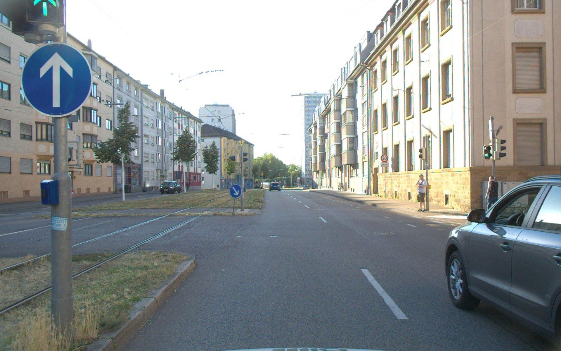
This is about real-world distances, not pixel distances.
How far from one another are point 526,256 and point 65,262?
777cm

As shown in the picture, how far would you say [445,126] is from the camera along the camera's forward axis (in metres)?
25.2

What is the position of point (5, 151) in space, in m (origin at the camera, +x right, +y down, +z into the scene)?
(-21.64, -1.51, 36.46)

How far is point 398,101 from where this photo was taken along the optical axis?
33723 millimetres

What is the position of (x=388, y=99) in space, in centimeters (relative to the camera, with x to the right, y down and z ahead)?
(795, -538, 3638)

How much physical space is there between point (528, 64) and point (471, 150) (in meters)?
4.78

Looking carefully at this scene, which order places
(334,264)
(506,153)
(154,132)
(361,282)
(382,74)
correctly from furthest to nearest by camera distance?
1. (154,132)
2. (382,74)
3. (506,153)
4. (334,264)
5. (361,282)

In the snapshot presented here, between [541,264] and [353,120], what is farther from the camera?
[353,120]

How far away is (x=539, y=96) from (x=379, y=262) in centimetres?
1732

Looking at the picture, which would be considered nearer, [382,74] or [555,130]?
[555,130]

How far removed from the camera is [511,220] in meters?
5.08

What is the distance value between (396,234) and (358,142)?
123 feet

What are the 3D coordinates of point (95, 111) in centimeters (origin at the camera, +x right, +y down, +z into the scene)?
(-2117, -658, 5283)

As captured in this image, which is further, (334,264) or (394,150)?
(394,150)

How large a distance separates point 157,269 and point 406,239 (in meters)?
7.03

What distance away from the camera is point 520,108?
72.2 ft

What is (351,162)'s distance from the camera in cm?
5046

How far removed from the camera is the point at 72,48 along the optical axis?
389 cm

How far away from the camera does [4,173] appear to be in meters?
36.5

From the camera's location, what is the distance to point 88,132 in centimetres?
5155

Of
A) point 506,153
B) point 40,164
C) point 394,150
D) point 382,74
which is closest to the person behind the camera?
point 506,153

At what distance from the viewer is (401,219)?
62.6 ft

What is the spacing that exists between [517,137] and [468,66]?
3924 mm
